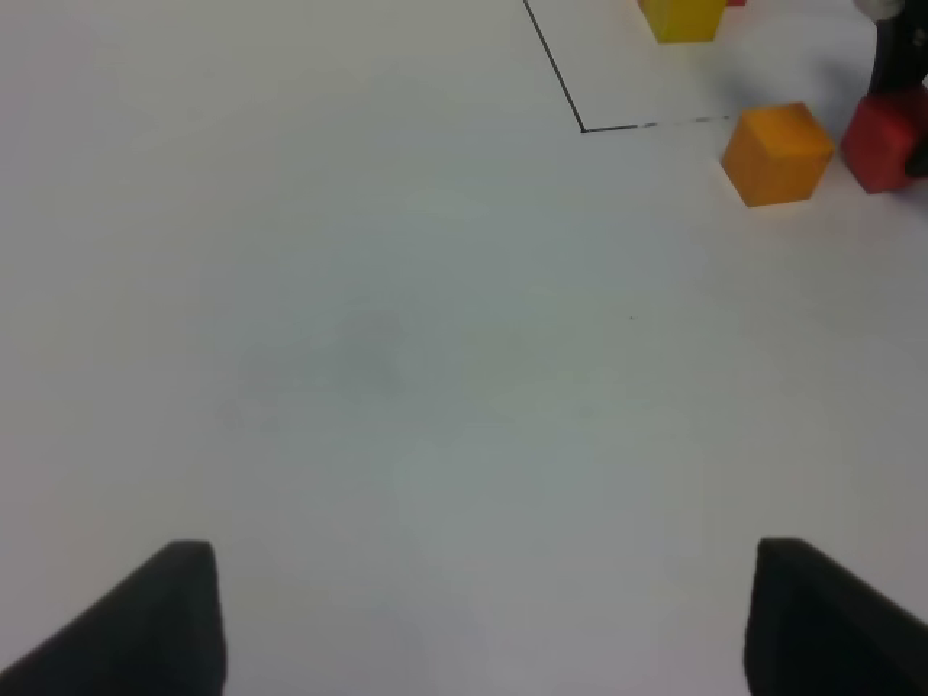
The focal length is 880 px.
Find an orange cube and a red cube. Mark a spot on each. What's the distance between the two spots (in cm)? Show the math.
Orange cube: pixel (779, 152), depth ≈ 48.1 cm
Red cube: pixel (880, 141), depth ≈ 49.7 cm
Offset in the image plane ≈ 6.3 cm
Depth offset = 49.7 − 48.1 = 1.6 cm
Straight-line distance = √(offset in the image plane² + depth offset²) = √(6.3² + 1.6²) = 6.5 cm
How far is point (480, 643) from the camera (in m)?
0.35
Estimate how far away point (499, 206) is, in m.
0.50
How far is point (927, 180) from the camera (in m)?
0.53
